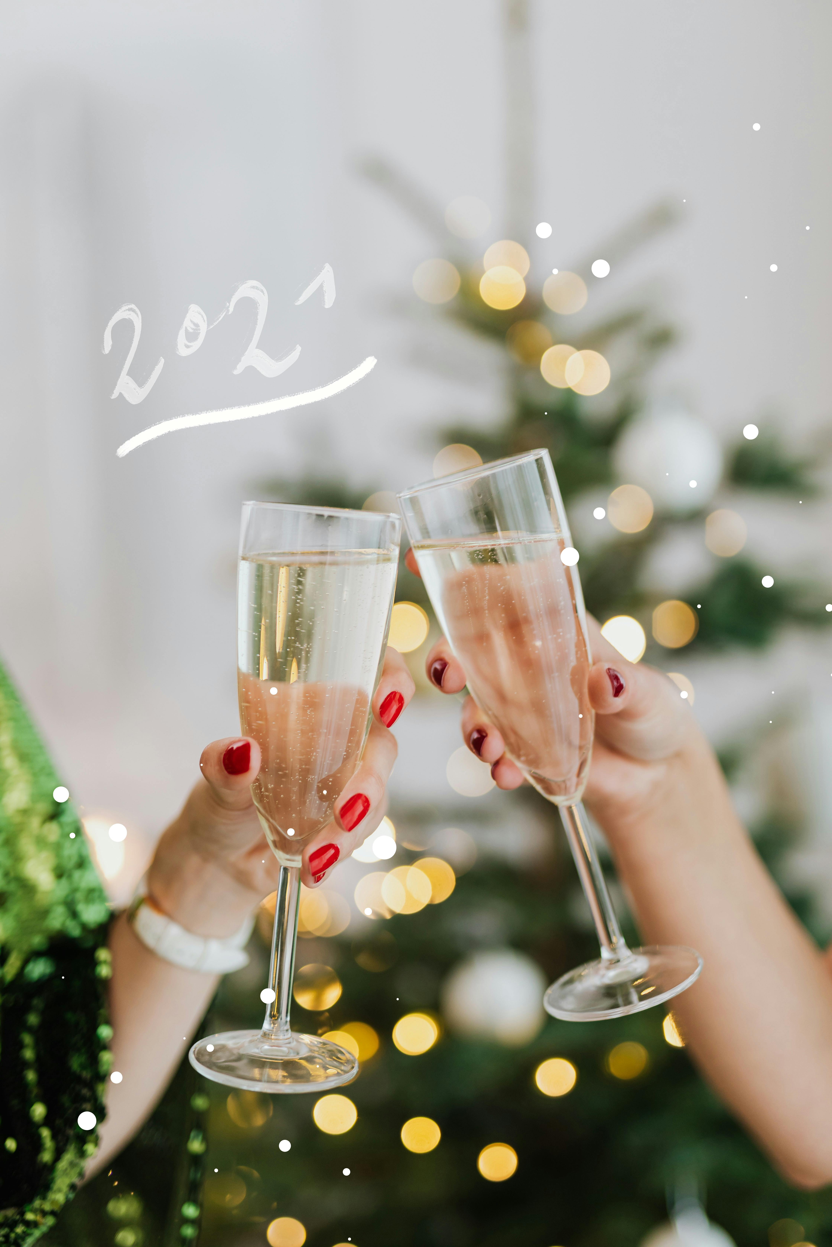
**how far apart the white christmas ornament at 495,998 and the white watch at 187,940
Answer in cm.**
approximately 26.1 cm

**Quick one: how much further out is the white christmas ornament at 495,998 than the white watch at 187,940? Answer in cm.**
approximately 18.5 cm

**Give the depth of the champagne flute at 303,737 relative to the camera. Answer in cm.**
approximately 41.4 cm

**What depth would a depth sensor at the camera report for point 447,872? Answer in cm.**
approximately 79.7 cm

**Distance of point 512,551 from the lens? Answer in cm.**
approximately 42.3 cm

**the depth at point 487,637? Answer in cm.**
approximately 43.1 cm

